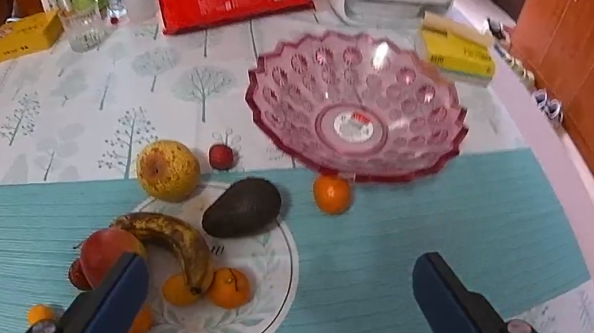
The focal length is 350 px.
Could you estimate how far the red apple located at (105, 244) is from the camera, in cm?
29 centimetres
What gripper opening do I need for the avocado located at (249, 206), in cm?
5 centimetres
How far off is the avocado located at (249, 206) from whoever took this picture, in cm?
34 centimetres
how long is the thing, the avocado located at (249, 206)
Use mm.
78 millimetres
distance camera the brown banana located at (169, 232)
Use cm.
33 centimetres
